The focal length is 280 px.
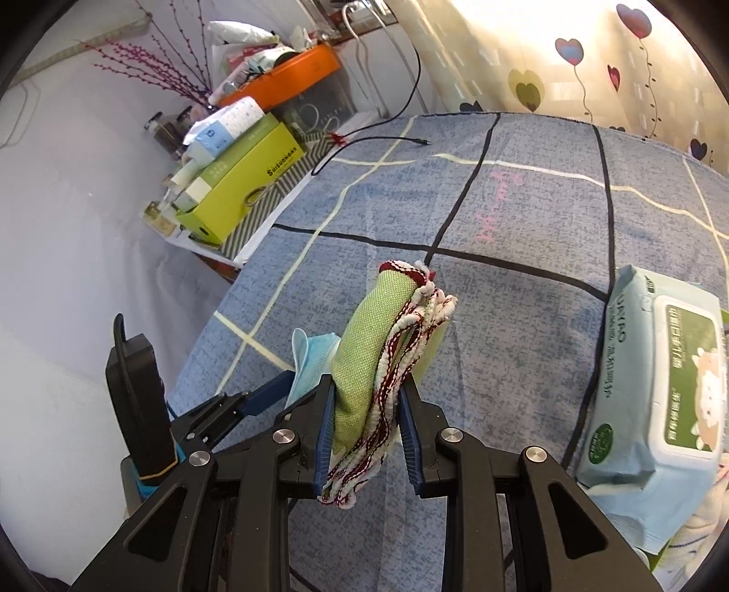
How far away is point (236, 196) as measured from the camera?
1.486 feet

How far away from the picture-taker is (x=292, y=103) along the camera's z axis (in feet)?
1.54

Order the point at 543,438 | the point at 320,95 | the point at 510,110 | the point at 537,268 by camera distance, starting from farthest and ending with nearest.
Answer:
1. the point at 320,95
2. the point at 510,110
3. the point at 537,268
4. the point at 543,438

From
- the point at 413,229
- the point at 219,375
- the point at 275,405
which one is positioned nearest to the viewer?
the point at 275,405

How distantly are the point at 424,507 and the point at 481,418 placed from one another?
7.2 cm

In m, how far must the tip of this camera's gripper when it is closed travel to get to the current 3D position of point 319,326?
0.15

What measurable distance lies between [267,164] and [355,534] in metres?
0.59

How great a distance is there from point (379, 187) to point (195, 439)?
34.0cm

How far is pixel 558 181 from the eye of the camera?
22.8cm

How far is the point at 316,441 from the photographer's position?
0.08 meters

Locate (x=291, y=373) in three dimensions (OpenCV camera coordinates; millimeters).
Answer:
(-62, 55, 230)

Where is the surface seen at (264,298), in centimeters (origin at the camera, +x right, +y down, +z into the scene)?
(-12.2, -1.4, 33.2)

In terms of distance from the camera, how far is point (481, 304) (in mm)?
208

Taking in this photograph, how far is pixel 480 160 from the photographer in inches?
11.47

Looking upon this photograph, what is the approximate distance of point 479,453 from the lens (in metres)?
0.07

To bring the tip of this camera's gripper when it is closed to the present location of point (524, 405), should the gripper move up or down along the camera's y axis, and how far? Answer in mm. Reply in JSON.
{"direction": "down", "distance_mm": 27}

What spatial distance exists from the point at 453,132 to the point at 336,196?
0.21 m

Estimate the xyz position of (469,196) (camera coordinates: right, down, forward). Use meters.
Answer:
(0.113, -0.122, 0.269)

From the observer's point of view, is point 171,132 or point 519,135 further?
point 171,132

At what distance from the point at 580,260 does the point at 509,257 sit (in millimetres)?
65

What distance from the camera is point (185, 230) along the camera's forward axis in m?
0.71

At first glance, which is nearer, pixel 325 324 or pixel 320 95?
pixel 325 324

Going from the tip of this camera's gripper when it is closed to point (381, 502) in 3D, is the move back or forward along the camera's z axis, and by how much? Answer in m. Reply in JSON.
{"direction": "forward", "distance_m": 0.035}

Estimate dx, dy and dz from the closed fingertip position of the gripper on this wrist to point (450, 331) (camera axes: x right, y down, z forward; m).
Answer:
(0.066, -0.020, 0.081)

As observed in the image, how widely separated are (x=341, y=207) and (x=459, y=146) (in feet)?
0.61

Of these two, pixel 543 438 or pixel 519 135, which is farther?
pixel 519 135

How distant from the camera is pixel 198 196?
398mm
